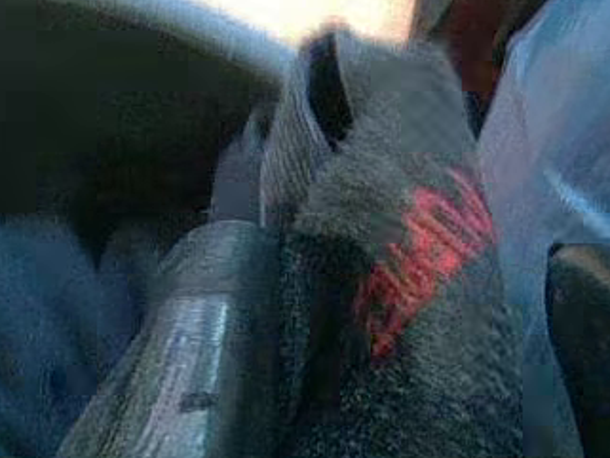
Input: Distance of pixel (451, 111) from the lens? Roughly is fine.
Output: Its depth is about 11 centimeters.
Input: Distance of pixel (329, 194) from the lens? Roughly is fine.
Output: Its depth is about 10 centimeters.
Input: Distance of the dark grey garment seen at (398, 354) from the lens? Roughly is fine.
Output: Its depth is about 9 centimeters.
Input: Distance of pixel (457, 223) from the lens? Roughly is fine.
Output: Its depth is about 10 centimeters.
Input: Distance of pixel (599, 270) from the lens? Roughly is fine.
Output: Its depth is about 8 centimeters.
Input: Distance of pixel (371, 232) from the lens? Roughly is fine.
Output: Its depth is about 10 centimeters.
